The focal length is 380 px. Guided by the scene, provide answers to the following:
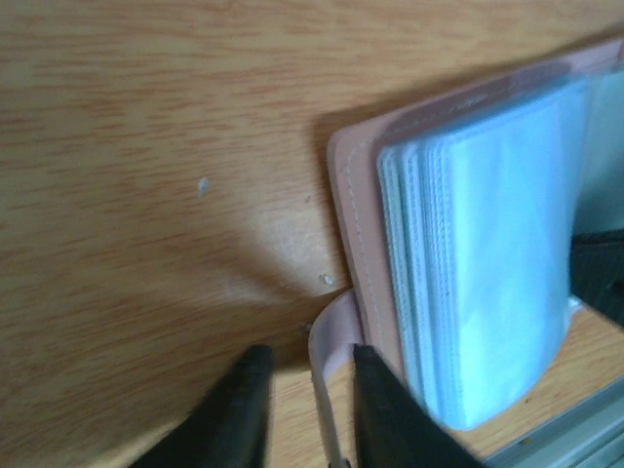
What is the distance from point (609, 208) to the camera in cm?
14.0

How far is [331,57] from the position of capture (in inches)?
3.15

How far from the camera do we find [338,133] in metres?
0.086

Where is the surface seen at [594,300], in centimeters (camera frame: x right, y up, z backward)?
(9.5, -2.3, -12.5)

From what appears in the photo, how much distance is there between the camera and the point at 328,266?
0.097 m

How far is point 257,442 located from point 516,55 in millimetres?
113

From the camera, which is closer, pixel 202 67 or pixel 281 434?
pixel 202 67

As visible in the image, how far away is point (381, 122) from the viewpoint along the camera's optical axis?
0.089m

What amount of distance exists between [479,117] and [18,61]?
0.283 feet

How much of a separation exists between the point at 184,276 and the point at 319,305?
3.6cm

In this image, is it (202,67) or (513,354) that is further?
(513,354)

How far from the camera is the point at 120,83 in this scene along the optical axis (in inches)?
2.55

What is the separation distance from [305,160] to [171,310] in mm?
44

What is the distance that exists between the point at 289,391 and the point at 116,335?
0.160 feet

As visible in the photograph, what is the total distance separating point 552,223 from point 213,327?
93 millimetres

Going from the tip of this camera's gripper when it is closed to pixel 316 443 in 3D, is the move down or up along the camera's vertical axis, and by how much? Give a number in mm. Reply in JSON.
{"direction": "down", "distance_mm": 31}

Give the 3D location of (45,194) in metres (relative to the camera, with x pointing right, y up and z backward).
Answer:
(-0.045, 0.006, -0.065)

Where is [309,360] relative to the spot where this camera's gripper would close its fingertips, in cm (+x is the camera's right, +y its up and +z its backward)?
(0.0, -0.1, -0.9)

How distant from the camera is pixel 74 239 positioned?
0.069 metres

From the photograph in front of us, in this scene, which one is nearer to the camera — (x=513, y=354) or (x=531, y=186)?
(x=531, y=186)

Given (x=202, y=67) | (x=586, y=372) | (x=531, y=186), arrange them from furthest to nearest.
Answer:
(x=586, y=372) > (x=531, y=186) > (x=202, y=67)

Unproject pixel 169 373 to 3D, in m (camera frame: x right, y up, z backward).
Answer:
(-0.032, -0.033, -0.087)

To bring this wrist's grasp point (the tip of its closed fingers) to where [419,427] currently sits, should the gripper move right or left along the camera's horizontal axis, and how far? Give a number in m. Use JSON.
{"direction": "right", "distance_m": 0.016}

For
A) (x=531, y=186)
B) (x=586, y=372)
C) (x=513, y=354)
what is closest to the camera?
(x=531, y=186)

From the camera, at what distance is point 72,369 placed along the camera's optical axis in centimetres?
7.6

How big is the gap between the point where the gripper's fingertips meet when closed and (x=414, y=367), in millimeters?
33

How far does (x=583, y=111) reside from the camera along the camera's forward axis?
0.328ft
